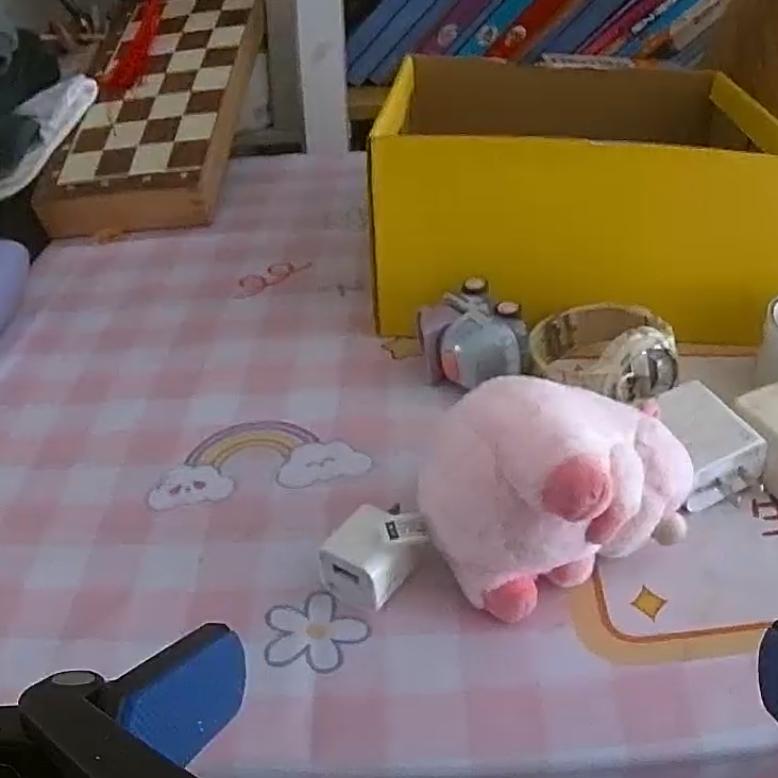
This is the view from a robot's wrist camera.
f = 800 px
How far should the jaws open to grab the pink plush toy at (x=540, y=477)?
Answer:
97 millimeters.
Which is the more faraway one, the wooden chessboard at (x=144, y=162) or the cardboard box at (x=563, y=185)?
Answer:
The wooden chessboard.
